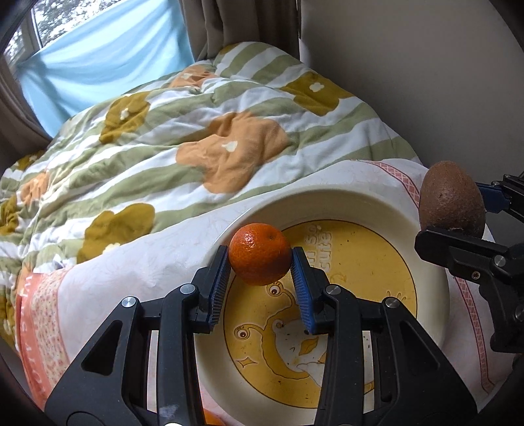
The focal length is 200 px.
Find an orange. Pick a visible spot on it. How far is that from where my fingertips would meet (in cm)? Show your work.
Where the fingertips would meet: at (260, 253), depth ≈ 13.1 cm
Orange: at (259, 249), depth ≈ 10.1 cm
Forward = object depth - fingertip depth = 10.1 - 13.1 = -3.0 cm
Right of the fingertips ≈ -0.1 cm
Down from the fingertips ≈ -1.0 cm
Straight-line distance = √(forward² + right² + down²) = √((-3.0)² + (-0.1)² + (-1.0)²) = 3.2 cm
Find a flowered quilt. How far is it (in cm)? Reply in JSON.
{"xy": [228, 129], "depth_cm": 52.6}
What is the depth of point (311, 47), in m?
0.845
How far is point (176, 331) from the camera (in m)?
0.052
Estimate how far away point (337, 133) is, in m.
0.470
